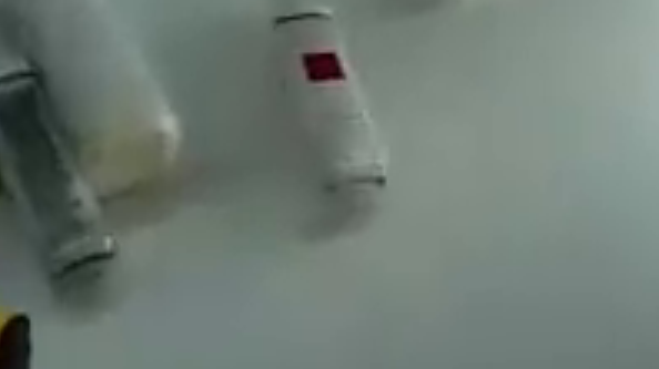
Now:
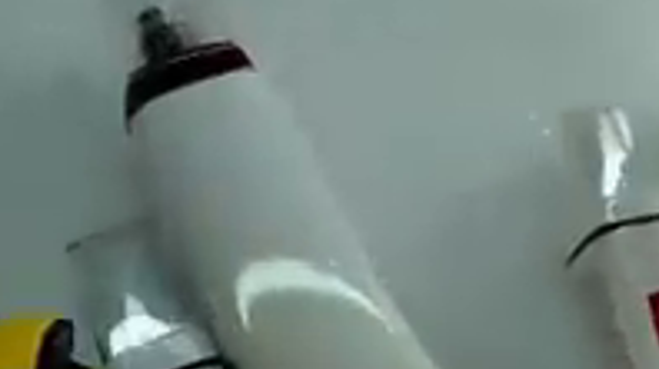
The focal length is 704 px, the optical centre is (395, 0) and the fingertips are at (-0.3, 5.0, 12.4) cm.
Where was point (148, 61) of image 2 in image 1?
out of view
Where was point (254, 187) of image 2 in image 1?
out of view
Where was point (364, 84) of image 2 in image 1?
out of view
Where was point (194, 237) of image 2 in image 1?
[23, 15]
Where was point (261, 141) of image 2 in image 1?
out of view
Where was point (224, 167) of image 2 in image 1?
out of view
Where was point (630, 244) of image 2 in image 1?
[298, 31]
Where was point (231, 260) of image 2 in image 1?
[42, 24]
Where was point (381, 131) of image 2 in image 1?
out of view
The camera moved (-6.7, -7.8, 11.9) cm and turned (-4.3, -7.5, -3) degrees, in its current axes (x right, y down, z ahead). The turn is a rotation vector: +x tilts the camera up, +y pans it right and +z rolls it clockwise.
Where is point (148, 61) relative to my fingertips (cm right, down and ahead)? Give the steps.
Same point in image 1: out of view, so can't triangulate
Depth by eye ≈ 18.6 cm
Right of the camera ≈ -6.8 cm
Down from the camera ≈ 1.7 cm
Offset = (right, down, depth) − fingertips = (-6.8, 1.7, 18.6) − (-0.3, 5.0, 12.4) = (-6.5, -3.3, 6.2) cm
Between the fingers? no
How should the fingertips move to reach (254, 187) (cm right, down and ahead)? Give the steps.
Same point in image 1: out of view, so can't triangulate
Depth by eye ≈ 16.1 cm
Right of the camera ≈ -3.3 cm
Down from the camera ≈ 4.5 cm
Offset = (right, down, depth) − fingertips = (-3.3, 4.5, 16.1) − (-0.3, 5.0, 12.4) = (-3.0, -0.5, 3.7) cm
Between the fingers? no
